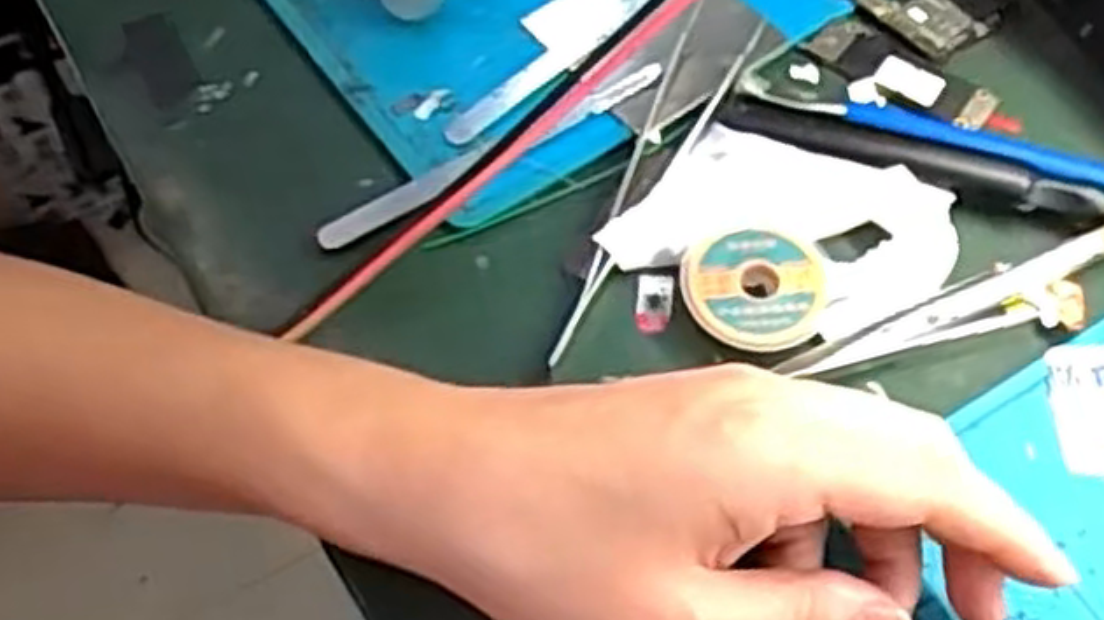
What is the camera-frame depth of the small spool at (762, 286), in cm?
36.9
